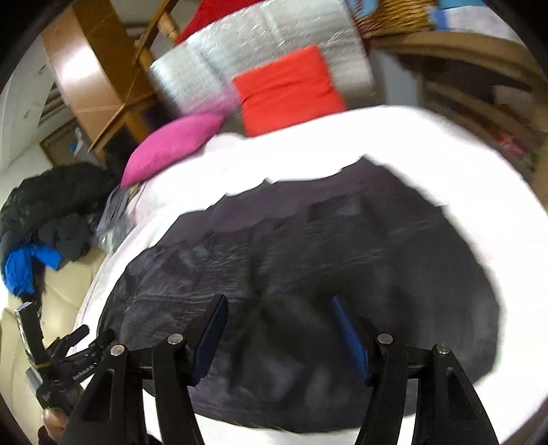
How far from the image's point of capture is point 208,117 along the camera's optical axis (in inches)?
28.25

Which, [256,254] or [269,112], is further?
[269,112]

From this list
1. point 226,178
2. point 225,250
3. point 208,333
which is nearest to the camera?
point 208,333

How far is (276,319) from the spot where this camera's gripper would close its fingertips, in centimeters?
2.6

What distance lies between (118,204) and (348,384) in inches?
35.11

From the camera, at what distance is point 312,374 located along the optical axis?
115 millimetres

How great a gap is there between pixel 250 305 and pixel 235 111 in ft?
3.293

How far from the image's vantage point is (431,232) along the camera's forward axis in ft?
0.436

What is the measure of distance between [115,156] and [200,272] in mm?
1001

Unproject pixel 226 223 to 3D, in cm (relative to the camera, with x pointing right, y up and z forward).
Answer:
(-6.7, 2.4, 27.6)

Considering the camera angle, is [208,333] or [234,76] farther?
[234,76]

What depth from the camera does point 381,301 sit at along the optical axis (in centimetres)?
12.4

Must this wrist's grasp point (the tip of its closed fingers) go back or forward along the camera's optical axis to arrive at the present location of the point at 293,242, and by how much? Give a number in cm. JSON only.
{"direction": "forward", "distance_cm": 6.3}

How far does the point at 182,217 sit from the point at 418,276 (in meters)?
0.365

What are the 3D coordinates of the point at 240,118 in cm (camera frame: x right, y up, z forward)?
(-18.0, 60.3, 90.3)

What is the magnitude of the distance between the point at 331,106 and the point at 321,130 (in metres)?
0.231

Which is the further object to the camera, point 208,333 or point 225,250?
point 225,250

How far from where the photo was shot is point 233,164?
573 millimetres

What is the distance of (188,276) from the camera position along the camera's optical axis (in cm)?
21.4

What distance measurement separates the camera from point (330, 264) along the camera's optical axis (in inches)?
6.27

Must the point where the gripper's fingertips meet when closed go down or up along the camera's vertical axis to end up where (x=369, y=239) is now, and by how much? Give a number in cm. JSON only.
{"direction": "up", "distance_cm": 3.8}

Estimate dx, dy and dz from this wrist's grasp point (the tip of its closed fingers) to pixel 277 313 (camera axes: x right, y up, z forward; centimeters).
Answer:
(-0.1, -1.7, 2.0)

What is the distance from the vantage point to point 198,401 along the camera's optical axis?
12.7cm

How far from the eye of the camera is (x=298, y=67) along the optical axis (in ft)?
2.013

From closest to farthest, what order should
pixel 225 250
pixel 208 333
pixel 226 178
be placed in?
1. pixel 208 333
2. pixel 225 250
3. pixel 226 178

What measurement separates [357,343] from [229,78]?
1067mm

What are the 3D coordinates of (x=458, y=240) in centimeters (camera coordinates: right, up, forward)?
(14.1, 0.0, 11.9)
